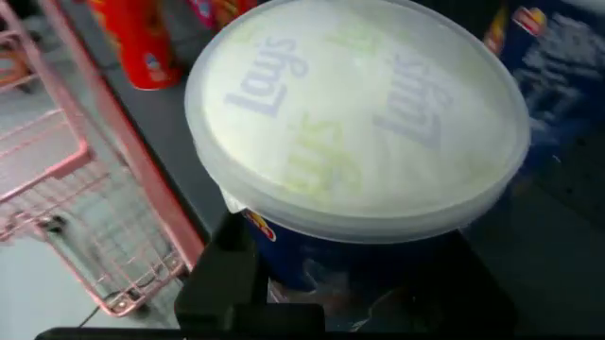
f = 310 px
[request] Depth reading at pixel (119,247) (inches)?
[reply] 48.9
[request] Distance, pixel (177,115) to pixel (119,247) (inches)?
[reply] 43.6
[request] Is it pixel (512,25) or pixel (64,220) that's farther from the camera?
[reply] pixel (64,220)
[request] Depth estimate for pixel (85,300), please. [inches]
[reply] 46.0
